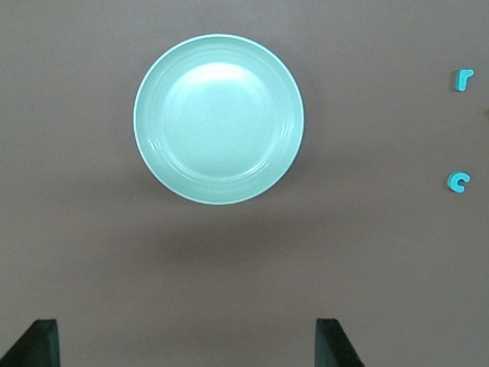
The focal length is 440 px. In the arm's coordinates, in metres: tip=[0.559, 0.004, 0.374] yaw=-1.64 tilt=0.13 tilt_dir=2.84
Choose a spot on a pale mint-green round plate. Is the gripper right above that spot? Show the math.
Pale mint-green round plate: pixel (218, 118)
Going straight down, the gripper lands at: (216, 150)
Offset right in the picture ≈ 0.004 m
Offset up in the picture ≈ 0.037 m
Picture right, in the arm's axes = (cos(yaw), sin(yaw)) = (cos(-1.64), sin(-1.64)) = (-0.069, -0.998)
Picture up, in the arm's axes = (-sin(yaw), cos(yaw)) = (0.998, -0.069)
Move = offset right · picture right + offset up · picture up = 0.004 · (-0.069, -0.998) + 0.037 · (0.998, -0.069) = (0.037, -0.007) m
Target = tip + move = (0.559, 0.004) + (0.037, -0.007) = (0.596, -0.003) m
Distance to move = √(0.037² + (-0.007)²) = 0.038 m
Lined up (within 0.02 m)? 0.038 ≥ 0.02, so no
